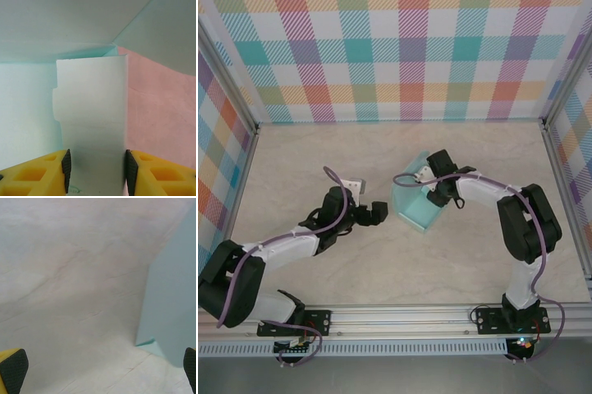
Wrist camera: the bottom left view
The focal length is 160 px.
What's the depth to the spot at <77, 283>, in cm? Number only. 22.0
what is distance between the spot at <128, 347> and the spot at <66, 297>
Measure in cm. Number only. 10.2
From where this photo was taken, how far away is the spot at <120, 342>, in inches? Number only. 8.0
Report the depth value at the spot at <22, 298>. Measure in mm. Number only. 187
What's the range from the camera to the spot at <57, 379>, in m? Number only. 0.163
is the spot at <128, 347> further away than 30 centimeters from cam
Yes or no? No.
